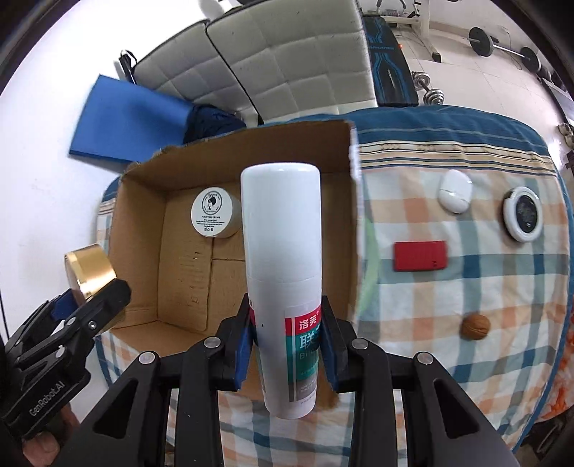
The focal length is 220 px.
**Width of the tall white bottle at (x=282, y=252) please. Report lengths in meters.**
0.03

**In terms of distance to the camera, which is greater: the tall white bottle at (x=282, y=252) or the red flat block at (x=420, y=256)?**
red flat block

**How much distance separates the camera from the white case at (x=455, y=191) (meters)?**
0.23

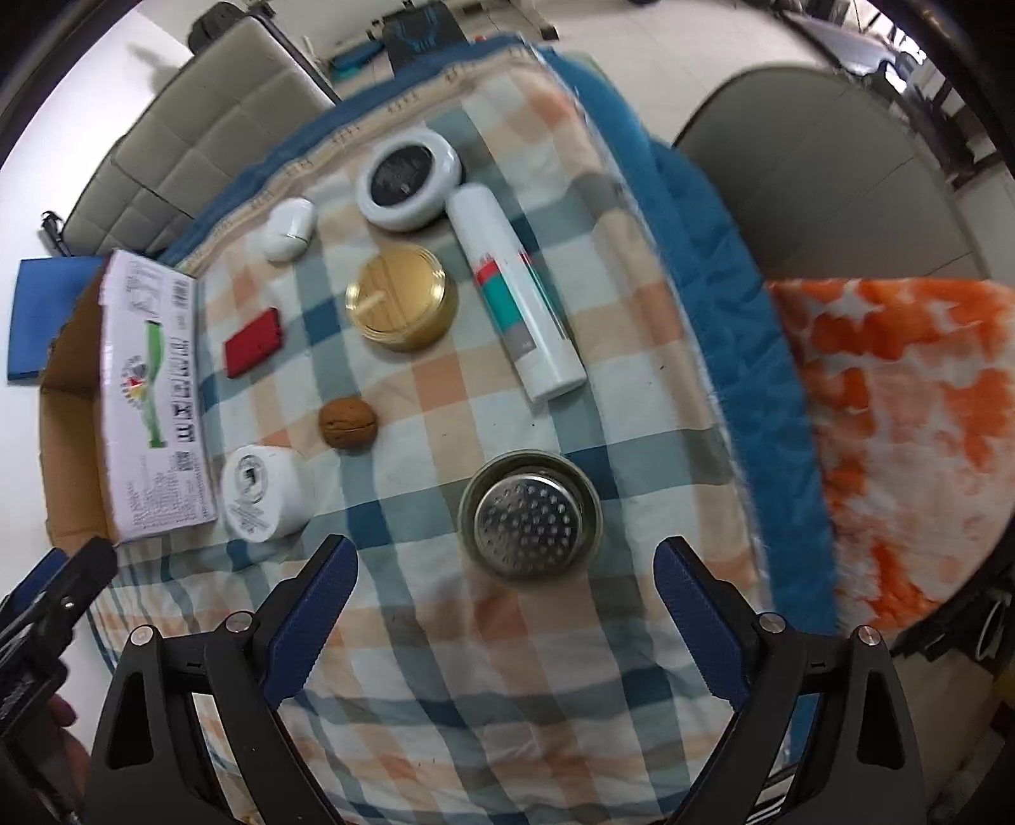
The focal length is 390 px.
**Width of the strainer at (x=530, y=522) please. Report lengths in meters.**
0.07

**How much distance separates the camera from the strainer at (x=530, y=522) (meters)?**
0.19

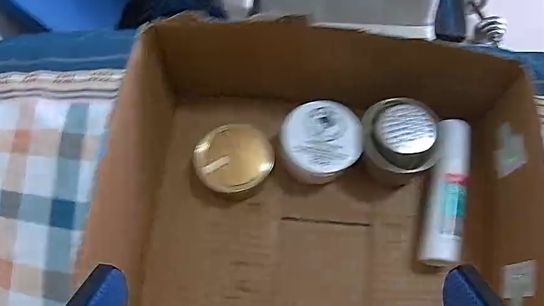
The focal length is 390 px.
**Width of the gold-lidded tin at (x=232, y=159) please. Report lengths in meters.**
0.07

**How much distance separates the camera from the open cardboard box at (x=120, y=167) (meters)?**
0.28

